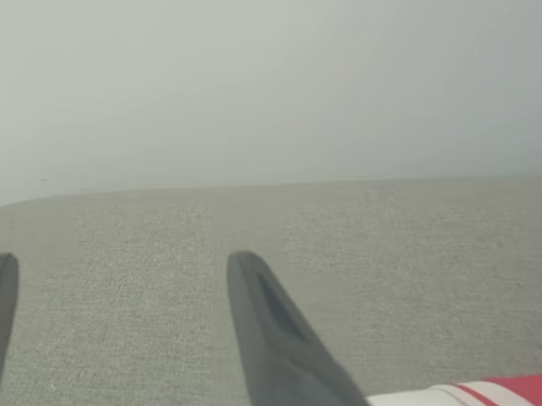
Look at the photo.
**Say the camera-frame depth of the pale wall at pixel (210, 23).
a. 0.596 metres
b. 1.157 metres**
a

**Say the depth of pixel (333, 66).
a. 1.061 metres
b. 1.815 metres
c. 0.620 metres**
c

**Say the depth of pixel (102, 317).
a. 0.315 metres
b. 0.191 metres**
a

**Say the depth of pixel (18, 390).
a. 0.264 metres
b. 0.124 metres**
a

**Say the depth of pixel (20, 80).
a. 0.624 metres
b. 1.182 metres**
a

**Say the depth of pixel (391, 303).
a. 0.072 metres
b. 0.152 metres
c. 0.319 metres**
c

